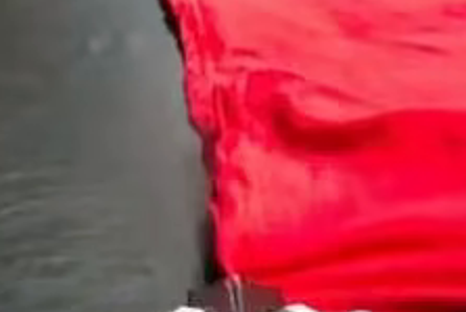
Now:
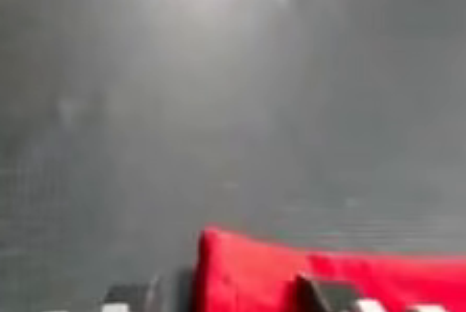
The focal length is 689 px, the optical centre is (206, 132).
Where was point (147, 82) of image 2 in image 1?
[162, 27]
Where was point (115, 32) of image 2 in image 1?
out of view
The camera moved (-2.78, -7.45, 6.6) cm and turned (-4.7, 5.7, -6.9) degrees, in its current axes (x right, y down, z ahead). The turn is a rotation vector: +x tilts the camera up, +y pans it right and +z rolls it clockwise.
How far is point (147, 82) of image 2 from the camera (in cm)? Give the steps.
In image 1: (162, 27)
Lens distortion: small
Corrected for the turn = (162, 27) rotated by (4.7, -5.7, 6.9) degrees = (108, -42)
Disparity in y = -42 − 82 = -124 px
Pixels from centre = -42 − 132 = -174 px
Depth = (focal length × move down − pixels from centre × move ahead) ÷ disparity = (689 × (-7.45) − (-174) × 6.6) ÷ (-124) = (-5133.05 − (-1148.4)) ÷ (-124) = -3984.65 ÷ (-124) = 32.1 cm
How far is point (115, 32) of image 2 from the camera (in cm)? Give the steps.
In image 1: out of view, so can't triangulate
Estimated depth ≈ 34.8 cm
